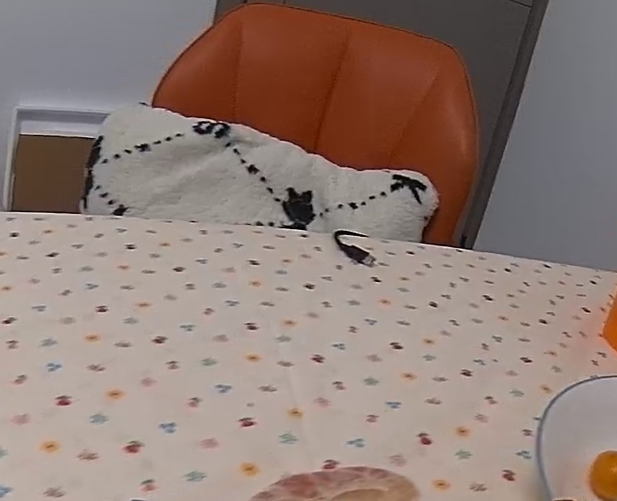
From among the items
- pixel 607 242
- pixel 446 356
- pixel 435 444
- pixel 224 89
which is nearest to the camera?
pixel 435 444

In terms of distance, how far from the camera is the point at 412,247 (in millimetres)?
524

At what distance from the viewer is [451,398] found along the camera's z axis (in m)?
0.327

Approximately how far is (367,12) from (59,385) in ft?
4.888

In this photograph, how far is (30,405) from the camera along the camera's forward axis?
0.266m

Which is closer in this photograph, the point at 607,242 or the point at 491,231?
the point at 607,242

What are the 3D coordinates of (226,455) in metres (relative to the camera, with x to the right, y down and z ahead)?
(-0.036, 0.088, 0.263)

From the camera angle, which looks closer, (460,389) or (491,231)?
(460,389)

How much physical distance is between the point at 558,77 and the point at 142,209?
1.215m

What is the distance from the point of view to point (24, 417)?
0.259 m

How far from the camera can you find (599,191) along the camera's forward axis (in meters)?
1.362

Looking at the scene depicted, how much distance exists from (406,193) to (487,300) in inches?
14.52

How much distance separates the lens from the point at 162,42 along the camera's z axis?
5.019ft

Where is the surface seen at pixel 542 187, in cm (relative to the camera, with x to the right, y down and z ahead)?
(60.8, -18.1, 158.9)

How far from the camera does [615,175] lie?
130.8 centimetres

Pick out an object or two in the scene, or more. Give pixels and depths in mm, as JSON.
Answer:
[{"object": "tablecloth", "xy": [20, 369], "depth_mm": 289}]

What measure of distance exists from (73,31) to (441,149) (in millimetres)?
1081

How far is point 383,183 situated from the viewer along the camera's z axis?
824 millimetres
